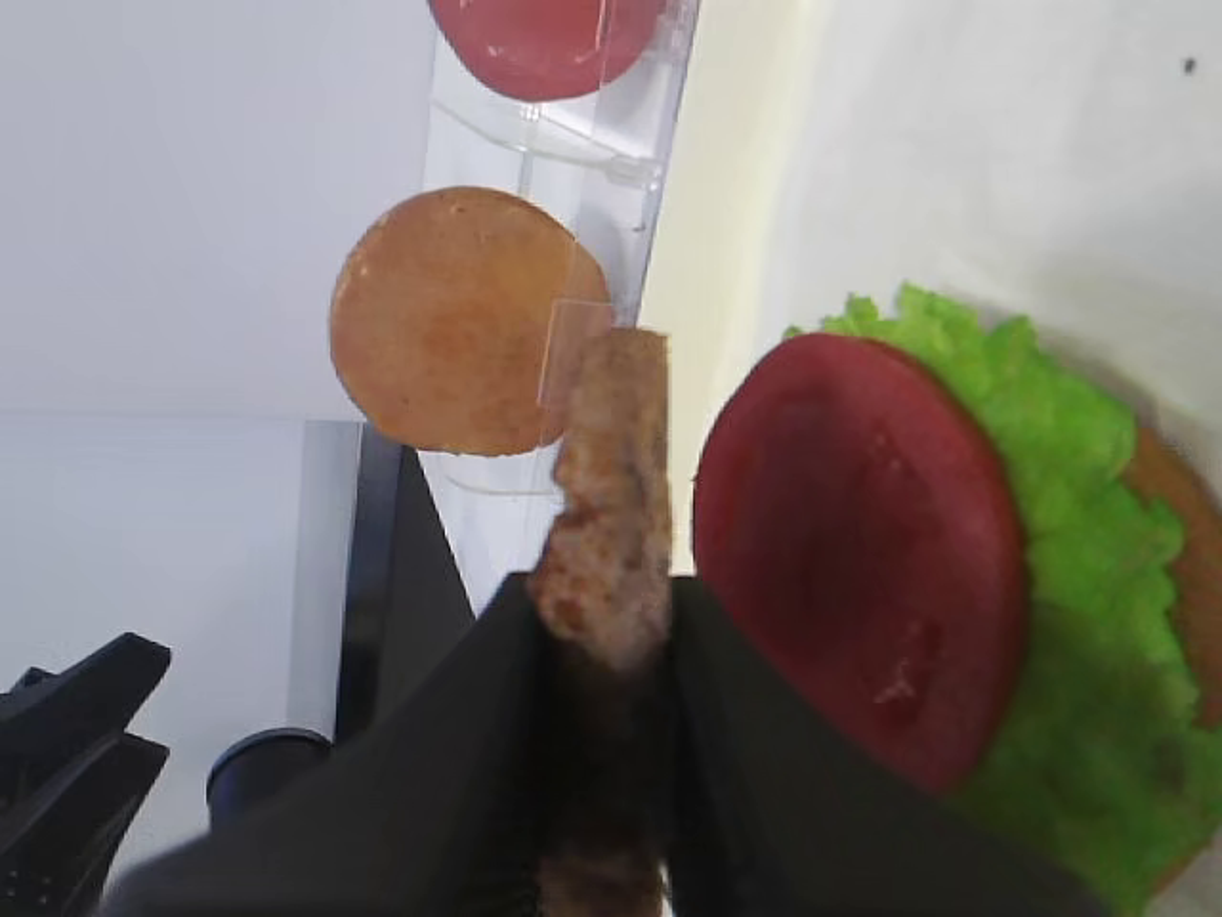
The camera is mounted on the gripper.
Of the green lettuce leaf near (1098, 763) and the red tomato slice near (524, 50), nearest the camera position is the green lettuce leaf.
